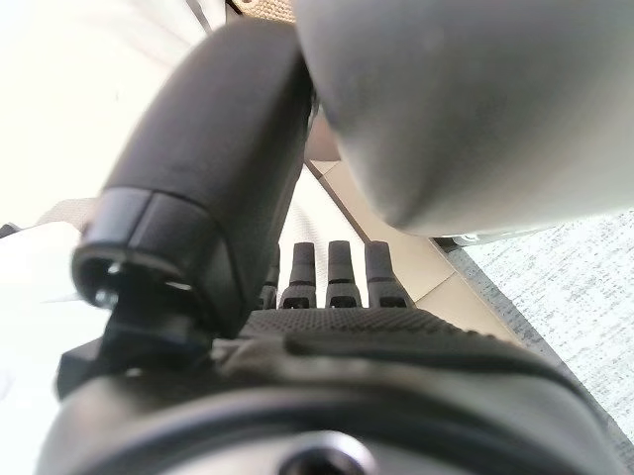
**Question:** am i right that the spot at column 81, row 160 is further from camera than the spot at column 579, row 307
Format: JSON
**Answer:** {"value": false}

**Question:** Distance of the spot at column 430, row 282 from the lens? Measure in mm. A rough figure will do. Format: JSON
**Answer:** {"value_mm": 384}

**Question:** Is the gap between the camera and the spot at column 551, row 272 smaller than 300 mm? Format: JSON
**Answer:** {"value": false}

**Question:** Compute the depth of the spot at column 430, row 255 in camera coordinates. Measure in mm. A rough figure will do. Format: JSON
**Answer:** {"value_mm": 394}

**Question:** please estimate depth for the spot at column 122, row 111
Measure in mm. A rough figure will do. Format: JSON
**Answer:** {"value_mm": 408}

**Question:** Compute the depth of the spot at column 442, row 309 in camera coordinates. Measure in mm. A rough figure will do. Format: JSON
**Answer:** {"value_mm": 372}

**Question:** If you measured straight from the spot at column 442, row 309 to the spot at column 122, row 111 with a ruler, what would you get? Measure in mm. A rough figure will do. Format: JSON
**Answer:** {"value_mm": 493}

